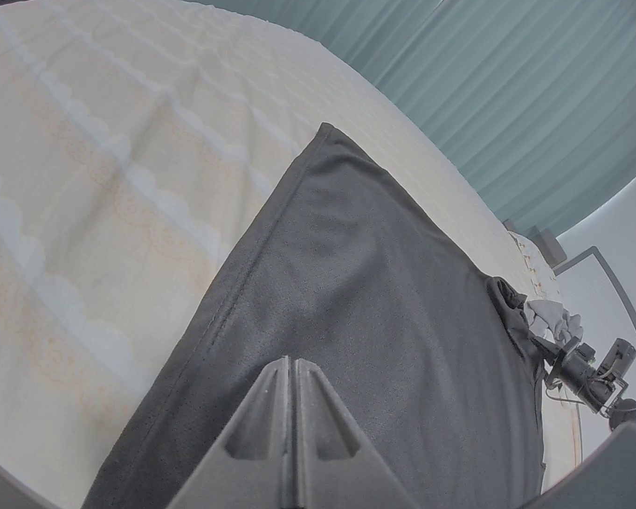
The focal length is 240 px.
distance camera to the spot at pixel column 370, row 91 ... 78.8 centimeters
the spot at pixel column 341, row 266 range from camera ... 17.9 centimeters
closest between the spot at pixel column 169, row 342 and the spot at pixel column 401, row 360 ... The spot at pixel column 169, row 342
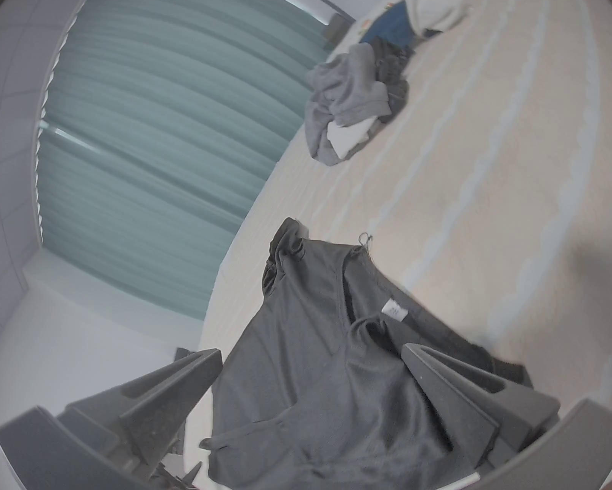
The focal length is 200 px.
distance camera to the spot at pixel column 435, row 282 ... 13.2 centimeters
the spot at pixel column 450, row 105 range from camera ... 17.5 centimeters
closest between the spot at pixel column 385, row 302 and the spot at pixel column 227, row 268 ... The spot at pixel column 385, row 302
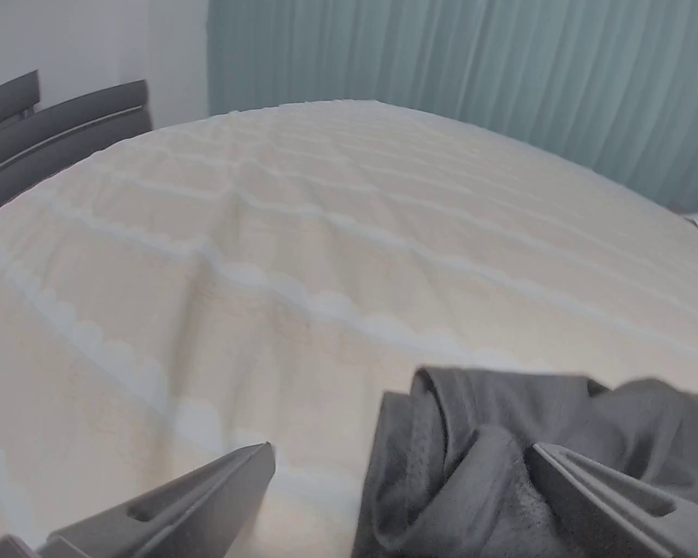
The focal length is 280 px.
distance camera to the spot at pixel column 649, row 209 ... 57.5 centimeters
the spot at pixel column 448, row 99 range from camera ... 124.5 centimeters
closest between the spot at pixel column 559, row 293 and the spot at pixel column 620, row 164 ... The spot at pixel column 559, row 293
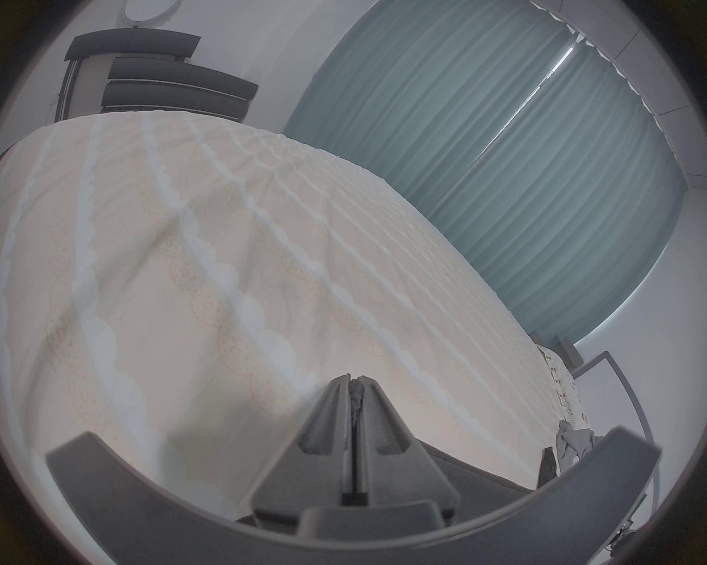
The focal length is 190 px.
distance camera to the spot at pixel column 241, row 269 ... 11.8 centimeters
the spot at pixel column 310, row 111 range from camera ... 138.4 centimeters
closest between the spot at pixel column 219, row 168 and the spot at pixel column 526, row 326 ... The spot at pixel column 219, row 168
